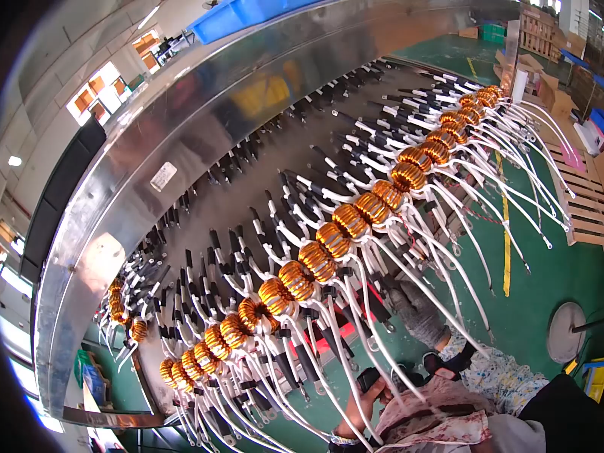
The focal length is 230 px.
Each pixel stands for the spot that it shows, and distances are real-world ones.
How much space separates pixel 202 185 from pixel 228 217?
0.23 m

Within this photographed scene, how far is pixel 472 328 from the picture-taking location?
0.93m

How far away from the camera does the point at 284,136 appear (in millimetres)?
790

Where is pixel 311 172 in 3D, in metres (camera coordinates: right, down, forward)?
(0.022, -0.133, 0.568)

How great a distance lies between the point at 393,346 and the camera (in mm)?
1064

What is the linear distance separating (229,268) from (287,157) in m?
0.37

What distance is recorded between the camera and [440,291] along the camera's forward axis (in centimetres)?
104.4

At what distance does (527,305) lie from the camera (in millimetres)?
795

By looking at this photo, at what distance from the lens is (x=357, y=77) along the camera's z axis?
76.8 cm

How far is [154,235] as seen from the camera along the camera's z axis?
2.386ft

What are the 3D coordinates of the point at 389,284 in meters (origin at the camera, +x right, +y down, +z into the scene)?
(0.149, 0.101, 0.371)

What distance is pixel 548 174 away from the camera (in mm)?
325

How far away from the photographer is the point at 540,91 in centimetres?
124.0

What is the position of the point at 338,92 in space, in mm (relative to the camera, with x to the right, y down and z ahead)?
(118, -503, 758)

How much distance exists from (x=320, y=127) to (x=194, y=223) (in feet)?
1.68
